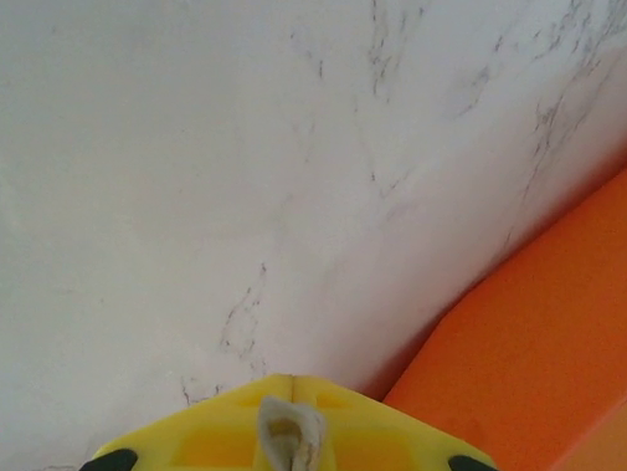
Between pixel (426, 133) and pixel (163, 26), the object deeper in the scene is pixel (426, 133).
Comparing pixel (579, 65) and pixel (108, 408), the more distant object is pixel (579, 65).
The camera sees pixel (188, 88) at a depth of 85 millimeters.
